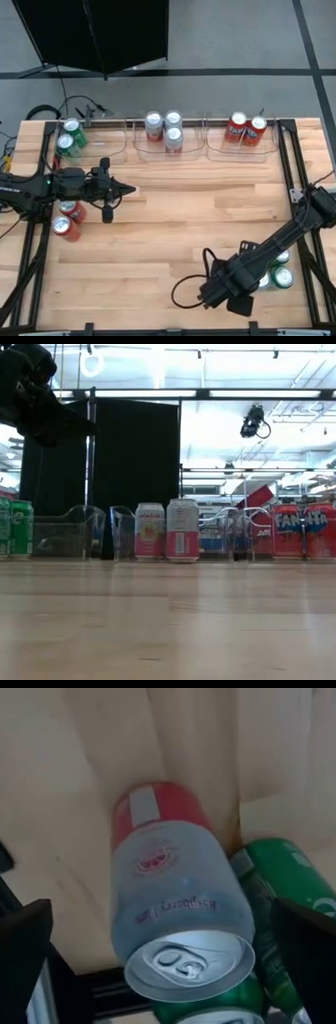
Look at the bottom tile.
Query: What's the range from the camera to the silver-white can at pixel (x=175, y=903)?
(A) 0.12 meters (B) 0.26 meters
Result: A
Query: What's the range from the camera to the spot at (x=54, y=884)?
(A) 0.41 meters (B) 0.25 meters
Result: B
Query: What's the range from the camera to the spot at (x=178, y=918)?
(A) 0.17 meters (B) 0.12 meters
Result: B
Query: What's the range from the camera to the spot at (x=312, y=811)?
(A) 0.92 meters (B) 0.47 meters (C) 0.24 meters
Result: C
Query: What's the range from the camera to the spot at (x=79, y=945)?
(A) 0.06 meters (B) 0.30 meters (C) 0.14 meters
Result: B
Query: What's the range from the camera to the spot at (x=92, y=1011)?
(A) 0.64 meters (B) 0.32 meters (C) 0.16 meters
Result: B
Query: Estimate how far from the lens the spot at (x=192, y=894) is.
(A) 0.45 meters (B) 0.12 meters (C) 0.88 meters (D) 0.23 meters
Result: B
